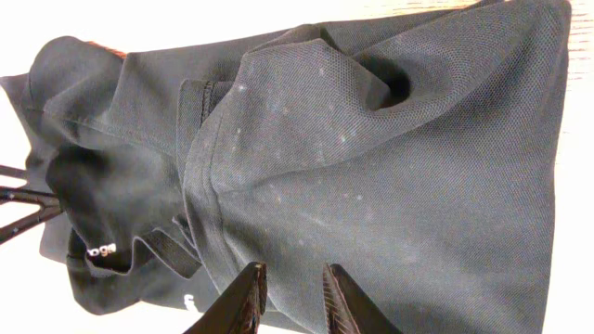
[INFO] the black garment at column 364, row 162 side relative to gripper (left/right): Right.
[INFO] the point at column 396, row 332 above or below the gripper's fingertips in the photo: Below.
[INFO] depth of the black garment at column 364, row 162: 15.7 cm.
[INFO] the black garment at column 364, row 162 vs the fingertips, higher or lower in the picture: Higher.
